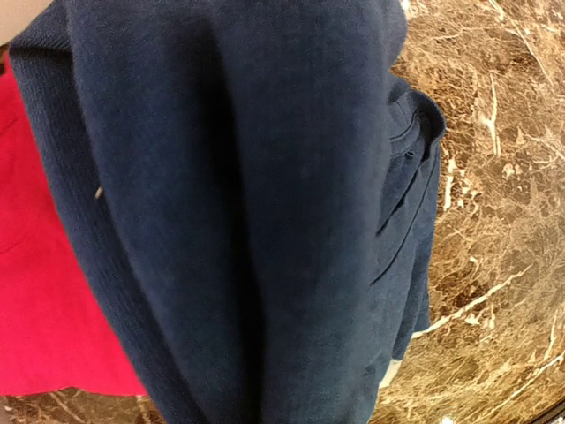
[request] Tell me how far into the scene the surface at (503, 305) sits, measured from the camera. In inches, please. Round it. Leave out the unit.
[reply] 8
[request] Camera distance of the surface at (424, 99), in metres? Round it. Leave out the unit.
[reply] 0.17
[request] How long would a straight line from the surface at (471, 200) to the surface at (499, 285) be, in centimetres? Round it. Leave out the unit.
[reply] 9
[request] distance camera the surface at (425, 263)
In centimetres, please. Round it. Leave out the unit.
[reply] 19
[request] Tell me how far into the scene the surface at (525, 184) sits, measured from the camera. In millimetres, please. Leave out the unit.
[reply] 204
